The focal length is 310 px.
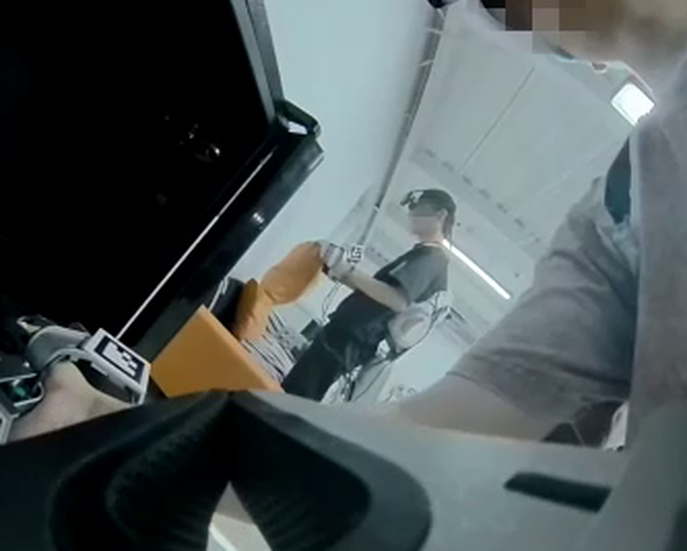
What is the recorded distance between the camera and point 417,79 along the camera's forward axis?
227.8 centimetres

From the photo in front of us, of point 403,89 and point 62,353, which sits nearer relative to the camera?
point 62,353

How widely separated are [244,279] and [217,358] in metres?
0.896

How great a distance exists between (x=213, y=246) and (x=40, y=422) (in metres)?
0.259

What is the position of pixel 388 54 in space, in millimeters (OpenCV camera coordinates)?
(311, -1137, 1478)

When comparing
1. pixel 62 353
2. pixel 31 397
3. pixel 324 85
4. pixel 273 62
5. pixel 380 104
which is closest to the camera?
pixel 31 397

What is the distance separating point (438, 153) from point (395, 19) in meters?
2.050

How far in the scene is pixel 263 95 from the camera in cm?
27.4

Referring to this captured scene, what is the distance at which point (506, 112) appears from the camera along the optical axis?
2201mm

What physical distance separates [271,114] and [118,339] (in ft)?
1.115

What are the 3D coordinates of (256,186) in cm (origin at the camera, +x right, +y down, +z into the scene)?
(-10.1, -10.9, 35.9)

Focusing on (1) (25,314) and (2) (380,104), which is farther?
(2) (380,104)

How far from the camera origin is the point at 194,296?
353 mm

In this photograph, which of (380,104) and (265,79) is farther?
(380,104)

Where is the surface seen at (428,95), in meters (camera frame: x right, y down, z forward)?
(0.740, -1.374, 2.331)

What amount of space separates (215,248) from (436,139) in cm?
315.0

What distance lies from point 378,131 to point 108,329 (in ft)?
7.684

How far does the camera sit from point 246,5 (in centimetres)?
17.0

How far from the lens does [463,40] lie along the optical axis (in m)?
1.773

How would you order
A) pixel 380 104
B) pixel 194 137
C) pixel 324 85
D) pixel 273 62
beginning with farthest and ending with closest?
1. pixel 380 104
2. pixel 324 85
3. pixel 194 137
4. pixel 273 62

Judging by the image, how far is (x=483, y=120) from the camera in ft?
7.947

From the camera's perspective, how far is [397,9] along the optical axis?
120.7 cm

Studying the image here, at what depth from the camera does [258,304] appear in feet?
6.218
